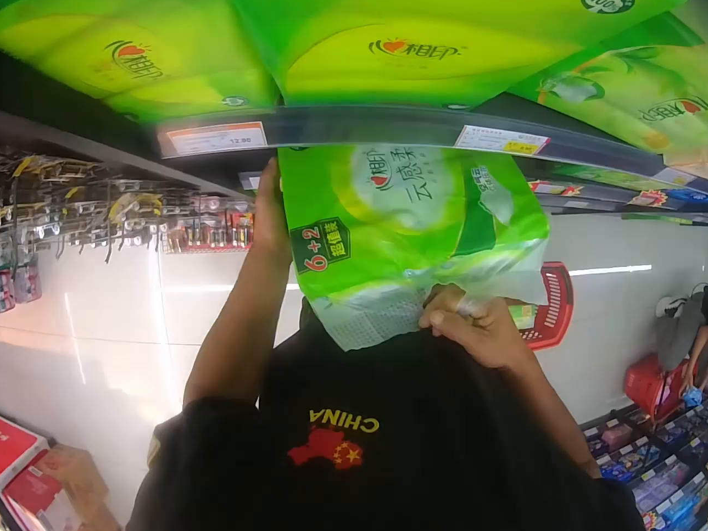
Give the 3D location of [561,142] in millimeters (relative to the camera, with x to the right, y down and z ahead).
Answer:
(223, -136, 302)

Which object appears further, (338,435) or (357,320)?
(357,320)

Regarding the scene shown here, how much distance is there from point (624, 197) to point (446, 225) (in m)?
1.006

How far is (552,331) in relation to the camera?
1.107 meters

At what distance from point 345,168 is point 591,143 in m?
0.296

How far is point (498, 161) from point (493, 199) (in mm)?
71

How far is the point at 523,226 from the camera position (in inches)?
13.81

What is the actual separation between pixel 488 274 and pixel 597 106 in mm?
225

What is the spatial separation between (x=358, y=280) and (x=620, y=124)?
327 millimetres

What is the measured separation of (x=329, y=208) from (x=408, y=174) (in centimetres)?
10.2

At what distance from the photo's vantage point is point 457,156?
0.401 meters

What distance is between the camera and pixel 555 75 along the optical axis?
0.203 meters

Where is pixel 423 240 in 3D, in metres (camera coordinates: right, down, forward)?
(0.072, -0.026, 0.351)

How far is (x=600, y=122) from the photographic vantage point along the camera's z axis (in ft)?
0.851

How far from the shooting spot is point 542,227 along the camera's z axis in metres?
0.355

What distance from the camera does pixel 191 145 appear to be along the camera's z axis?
11.17 inches

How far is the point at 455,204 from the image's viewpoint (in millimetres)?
365

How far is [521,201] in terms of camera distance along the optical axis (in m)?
0.365

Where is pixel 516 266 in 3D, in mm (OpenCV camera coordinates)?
(192, 2, 370)
